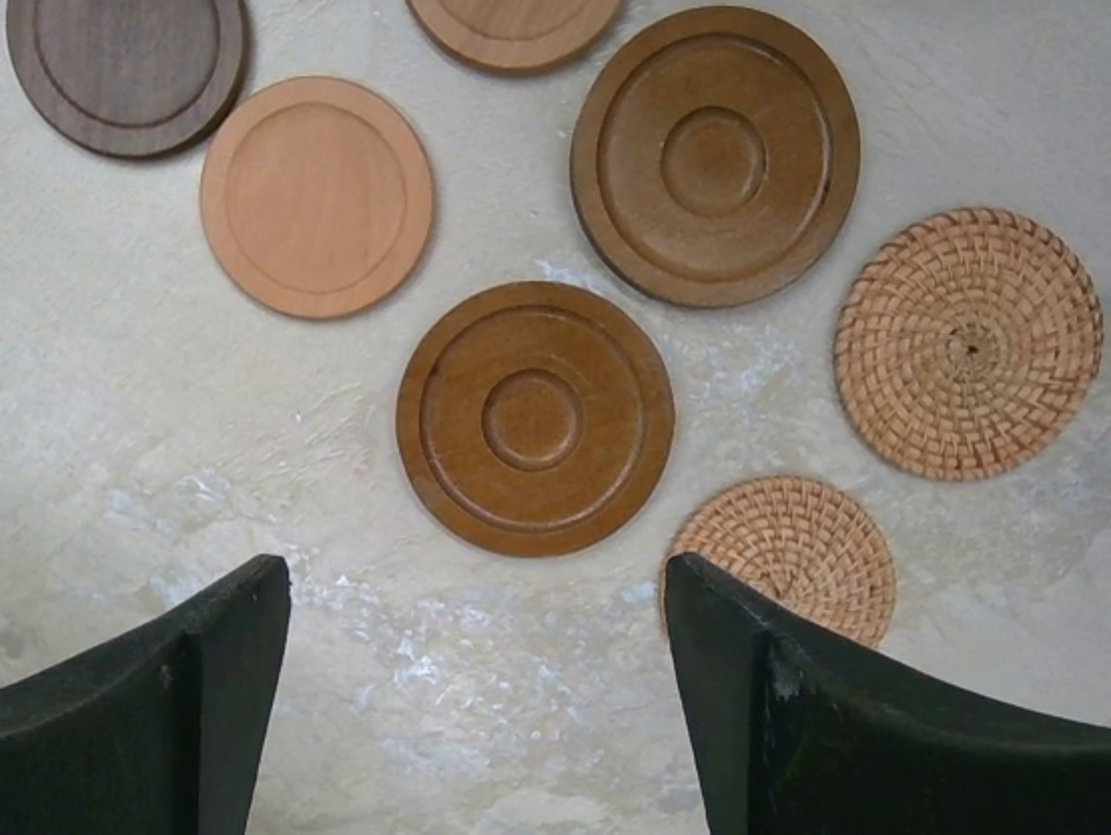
depth to the bare rattan coaster located at (x=971, y=328): 31.4 cm
required jaw opening for the bare rattan coaster located at (x=971, y=328): 10.8 cm
